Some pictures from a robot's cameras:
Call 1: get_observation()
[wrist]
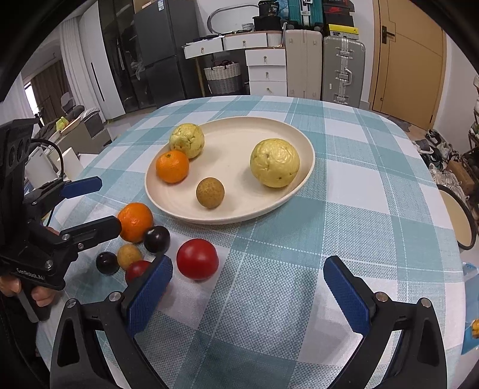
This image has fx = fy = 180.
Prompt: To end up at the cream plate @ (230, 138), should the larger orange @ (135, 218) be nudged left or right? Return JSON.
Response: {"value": "right"}

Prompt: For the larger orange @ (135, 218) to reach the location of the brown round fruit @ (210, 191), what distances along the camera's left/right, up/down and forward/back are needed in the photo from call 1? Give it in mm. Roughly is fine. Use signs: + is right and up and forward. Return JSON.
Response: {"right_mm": 72, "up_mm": 25, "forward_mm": 18}

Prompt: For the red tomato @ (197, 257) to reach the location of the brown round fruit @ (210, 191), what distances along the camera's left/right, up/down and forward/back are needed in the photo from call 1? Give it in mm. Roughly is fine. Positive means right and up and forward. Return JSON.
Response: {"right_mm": 1, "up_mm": 51, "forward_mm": 45}

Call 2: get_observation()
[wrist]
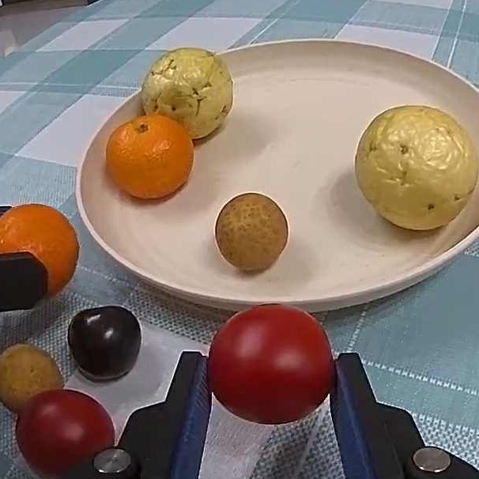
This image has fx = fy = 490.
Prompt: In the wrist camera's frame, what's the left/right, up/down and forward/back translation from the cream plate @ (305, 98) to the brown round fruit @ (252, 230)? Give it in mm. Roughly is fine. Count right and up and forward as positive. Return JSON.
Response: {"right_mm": -28, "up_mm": -84, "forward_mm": -102}

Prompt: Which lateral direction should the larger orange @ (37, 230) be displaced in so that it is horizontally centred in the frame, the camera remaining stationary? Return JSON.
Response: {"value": "right"}

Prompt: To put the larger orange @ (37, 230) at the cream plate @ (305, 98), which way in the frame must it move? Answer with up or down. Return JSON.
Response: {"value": "up"}

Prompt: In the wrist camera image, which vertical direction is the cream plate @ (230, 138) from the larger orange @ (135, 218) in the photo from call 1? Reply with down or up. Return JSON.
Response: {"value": "up"}

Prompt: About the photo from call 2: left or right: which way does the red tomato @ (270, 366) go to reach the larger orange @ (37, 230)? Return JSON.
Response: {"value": "left"}

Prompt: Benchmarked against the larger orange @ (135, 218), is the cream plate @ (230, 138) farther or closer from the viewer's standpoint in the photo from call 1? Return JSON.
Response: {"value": "farther"}

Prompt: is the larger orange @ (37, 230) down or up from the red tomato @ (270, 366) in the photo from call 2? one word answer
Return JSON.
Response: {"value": "up"}

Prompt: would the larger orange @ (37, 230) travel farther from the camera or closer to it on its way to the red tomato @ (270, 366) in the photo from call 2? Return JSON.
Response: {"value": "closer"}

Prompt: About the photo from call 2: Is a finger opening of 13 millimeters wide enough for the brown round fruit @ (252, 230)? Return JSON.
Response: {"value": false}

